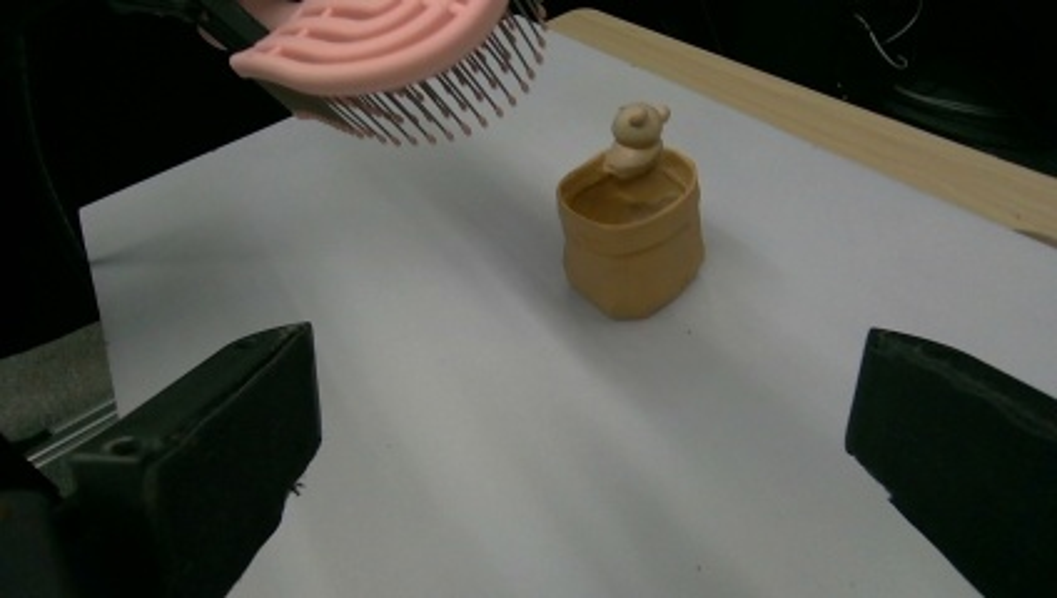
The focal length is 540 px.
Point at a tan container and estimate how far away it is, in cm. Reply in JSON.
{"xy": [629, 230], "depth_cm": 26.9}
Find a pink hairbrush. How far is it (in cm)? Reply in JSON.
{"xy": [325, 58], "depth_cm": 16.8}
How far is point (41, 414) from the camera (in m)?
1.195
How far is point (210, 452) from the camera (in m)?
0.062
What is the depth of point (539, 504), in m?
0.262
